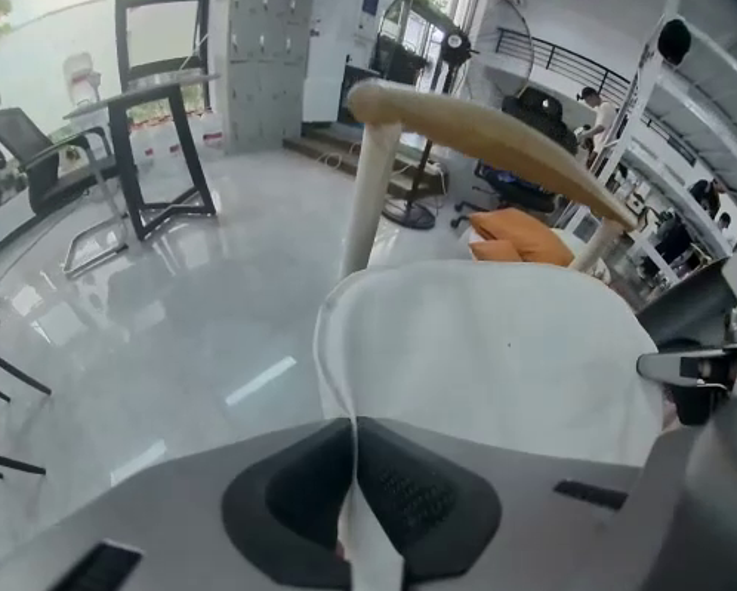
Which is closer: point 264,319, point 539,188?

Point 264,319 is closest.

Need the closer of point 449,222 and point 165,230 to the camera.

Point 165,230 is the nearer one.

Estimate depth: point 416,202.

1.86 metres, roughly.

